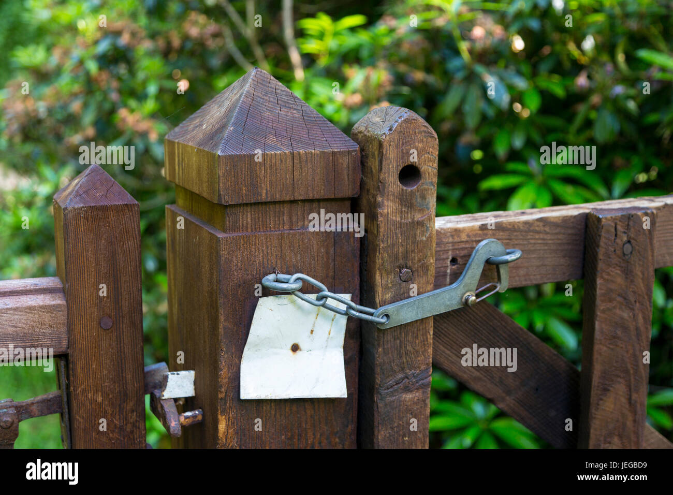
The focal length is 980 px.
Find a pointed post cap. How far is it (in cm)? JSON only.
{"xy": [261, 148], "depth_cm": 90.0}
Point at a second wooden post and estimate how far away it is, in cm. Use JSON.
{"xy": [397, 273], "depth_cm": 96.4}
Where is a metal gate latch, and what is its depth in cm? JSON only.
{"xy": [413, 304], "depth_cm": 97.2}
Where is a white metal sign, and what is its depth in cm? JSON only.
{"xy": [293, 351], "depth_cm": 94.6}
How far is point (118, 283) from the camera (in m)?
0.964
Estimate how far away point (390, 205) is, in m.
0.944
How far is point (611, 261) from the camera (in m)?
1.099
